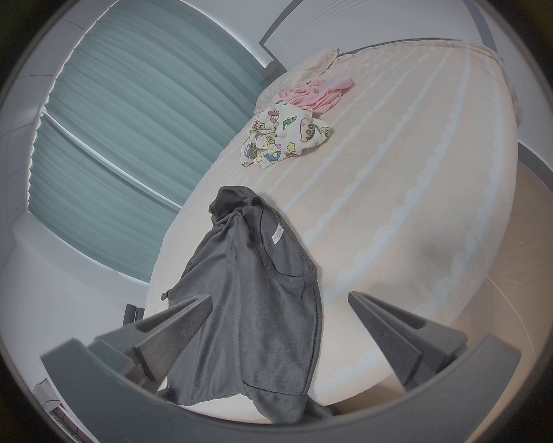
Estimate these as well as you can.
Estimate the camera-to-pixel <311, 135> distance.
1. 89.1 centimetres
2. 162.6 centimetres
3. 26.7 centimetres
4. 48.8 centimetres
3
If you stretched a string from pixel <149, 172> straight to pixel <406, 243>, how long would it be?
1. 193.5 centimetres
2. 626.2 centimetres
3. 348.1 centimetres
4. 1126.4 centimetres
1
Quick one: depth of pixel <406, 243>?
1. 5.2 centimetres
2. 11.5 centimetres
2
